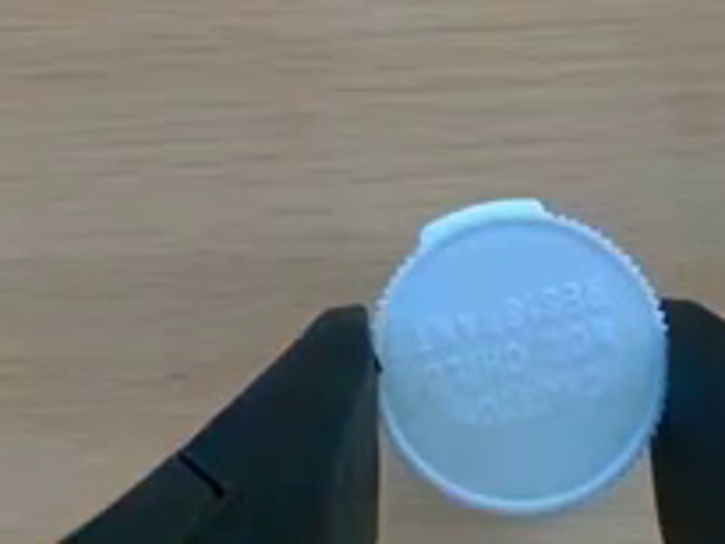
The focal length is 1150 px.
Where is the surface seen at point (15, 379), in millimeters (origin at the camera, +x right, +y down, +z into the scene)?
(-48, 15, 164)

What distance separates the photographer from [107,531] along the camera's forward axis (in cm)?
6.7

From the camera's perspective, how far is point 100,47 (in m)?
0.16

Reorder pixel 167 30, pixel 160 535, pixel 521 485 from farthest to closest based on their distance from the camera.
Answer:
pixel 167 30 > pixel 521 485 > pixel 160 535

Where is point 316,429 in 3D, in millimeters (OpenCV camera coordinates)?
(-3, 11, 81)

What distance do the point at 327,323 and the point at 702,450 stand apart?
0.04 metres

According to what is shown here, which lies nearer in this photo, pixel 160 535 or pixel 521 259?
pixel 160 535

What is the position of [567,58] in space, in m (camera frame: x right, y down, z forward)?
(0.031, -0.032, 0.168)

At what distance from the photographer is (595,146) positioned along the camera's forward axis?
169 millimetres

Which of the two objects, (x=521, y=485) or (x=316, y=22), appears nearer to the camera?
(x=521, y=485)

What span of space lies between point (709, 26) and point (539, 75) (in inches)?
1.09

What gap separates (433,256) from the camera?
0.10 meters

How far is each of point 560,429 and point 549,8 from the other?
0.289ft

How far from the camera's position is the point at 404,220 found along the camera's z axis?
167 millimetres

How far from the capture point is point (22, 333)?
6.44 inches

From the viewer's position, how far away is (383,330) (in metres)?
0.10

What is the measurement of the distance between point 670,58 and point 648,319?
8.3 cm

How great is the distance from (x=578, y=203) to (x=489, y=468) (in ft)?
0.26

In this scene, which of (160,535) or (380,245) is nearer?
(160,535)

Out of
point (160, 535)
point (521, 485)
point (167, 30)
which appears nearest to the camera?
point (160, 535)

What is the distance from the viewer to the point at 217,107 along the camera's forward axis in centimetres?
16.5

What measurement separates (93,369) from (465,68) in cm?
6.8

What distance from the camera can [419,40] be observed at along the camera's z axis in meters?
0.17
